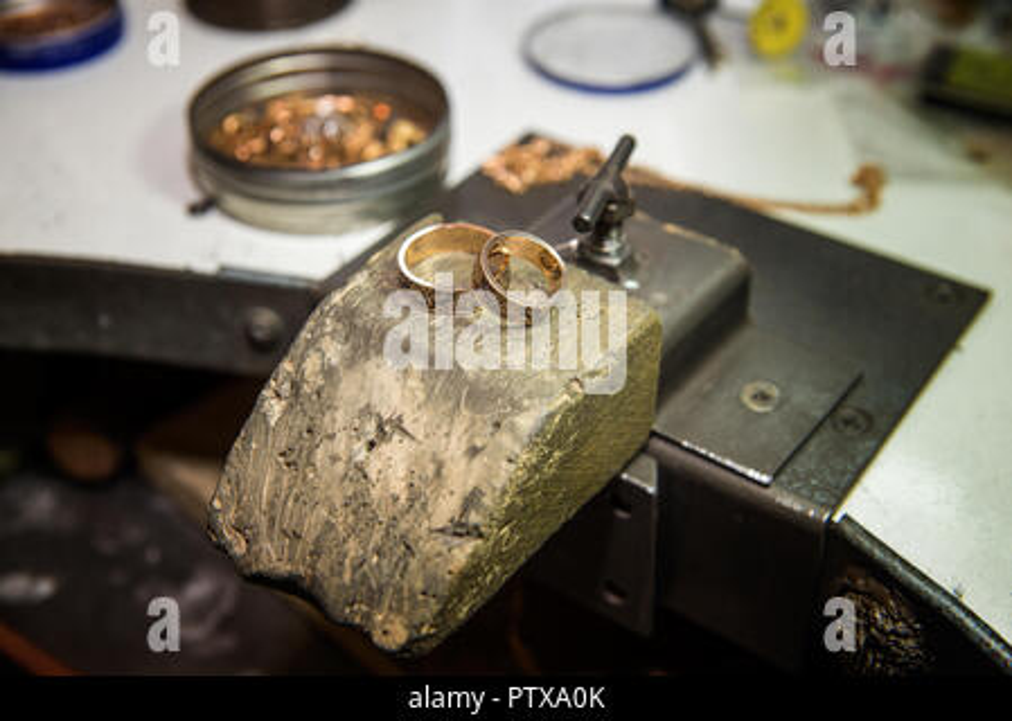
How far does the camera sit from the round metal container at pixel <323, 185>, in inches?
16.8

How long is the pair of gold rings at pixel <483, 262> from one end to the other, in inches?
1.5

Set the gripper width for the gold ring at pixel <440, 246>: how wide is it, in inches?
0.9

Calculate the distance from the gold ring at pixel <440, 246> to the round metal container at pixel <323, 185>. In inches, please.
3.5

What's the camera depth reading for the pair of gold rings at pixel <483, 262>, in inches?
13.0

